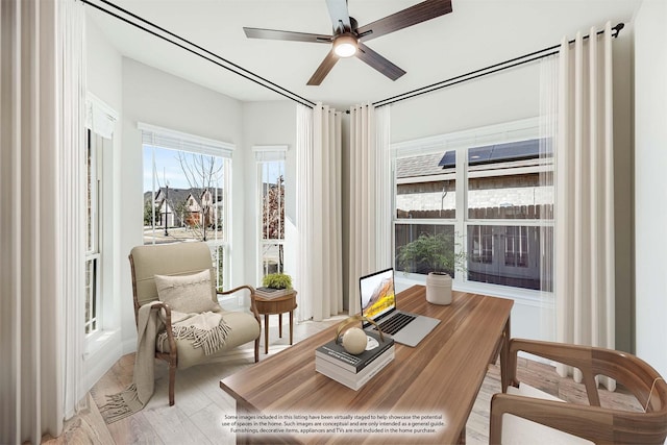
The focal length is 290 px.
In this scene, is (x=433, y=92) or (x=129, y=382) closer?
(x=129, y=382)

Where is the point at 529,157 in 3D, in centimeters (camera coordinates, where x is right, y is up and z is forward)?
(187, 61, 274)

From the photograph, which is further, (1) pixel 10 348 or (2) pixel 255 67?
(2) pixel 255 67

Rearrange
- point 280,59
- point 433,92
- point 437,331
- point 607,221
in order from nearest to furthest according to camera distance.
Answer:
point 437,331 < point 607,221 < point 280,59 < point 433,92

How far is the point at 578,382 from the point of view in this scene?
220 cm

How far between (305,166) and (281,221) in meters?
0.82

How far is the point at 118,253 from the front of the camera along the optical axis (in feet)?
8.68

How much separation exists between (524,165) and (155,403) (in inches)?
142

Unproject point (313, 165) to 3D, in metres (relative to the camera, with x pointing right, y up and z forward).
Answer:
(-0.25, 0.70, 3.52)

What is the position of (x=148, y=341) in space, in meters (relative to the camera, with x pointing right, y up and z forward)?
(-1.31, -0.84, 2.04)

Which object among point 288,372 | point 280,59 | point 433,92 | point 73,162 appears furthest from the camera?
point 433,92

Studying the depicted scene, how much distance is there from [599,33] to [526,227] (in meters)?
1.59

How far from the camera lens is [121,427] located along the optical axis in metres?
1.73

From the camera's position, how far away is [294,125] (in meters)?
3.67

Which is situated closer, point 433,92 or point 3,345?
point 3,345

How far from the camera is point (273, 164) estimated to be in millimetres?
3775

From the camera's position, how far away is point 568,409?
2.85ft

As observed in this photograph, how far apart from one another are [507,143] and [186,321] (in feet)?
10.8

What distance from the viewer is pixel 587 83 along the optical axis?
2191 millimetres

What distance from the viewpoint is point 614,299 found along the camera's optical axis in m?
2.12

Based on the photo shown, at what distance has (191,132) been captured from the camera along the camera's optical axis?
10.6 feet

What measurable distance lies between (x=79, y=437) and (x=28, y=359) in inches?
21.3

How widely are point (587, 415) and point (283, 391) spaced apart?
35.8 inches
